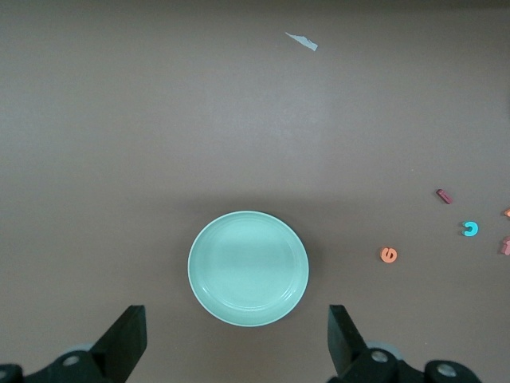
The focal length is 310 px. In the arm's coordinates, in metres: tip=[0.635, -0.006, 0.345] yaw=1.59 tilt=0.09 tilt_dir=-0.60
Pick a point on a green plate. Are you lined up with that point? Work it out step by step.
Green plate: at (249, 261)
Spot straight below the gripper: (262, 198)
Gap right in the picture ≈ -0.023 m
Gap up in the picture ≈ -0.106 m
Picture right, in the arm's axes = (cos(yaw), sin(yaw)) = (cos(1.59), sin(1.59)) = (-0.019, 1.000)
Picture up, in the arm's axes = (-sin(yaw), cos(yaw)) = (-1.000, -0.019)
Move = gap right × picture right + gap up × picture up = -0.023 × (-0.019, 1.000) + (-0.106) × (-1.000, -0.019) = (0.106, -0.021) m
Target = tip + move = (0.635, -0.006) + (0.106, -0.021) = (0.741, -0.027) m
Distance to move = √(0.106² + (-0.021)²) = 0.108 m
Lined up (within 0.02 m)? 0.108 ≥ 0.02, so no
